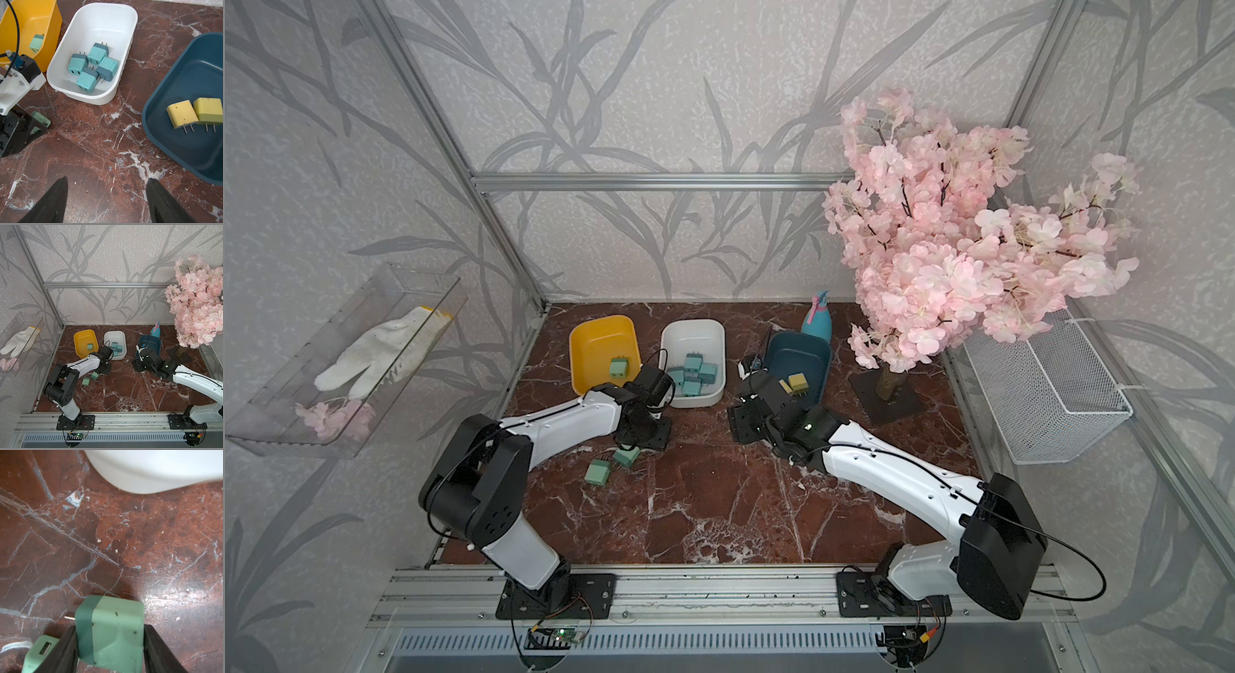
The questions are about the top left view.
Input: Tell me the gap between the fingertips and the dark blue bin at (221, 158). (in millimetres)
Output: 242
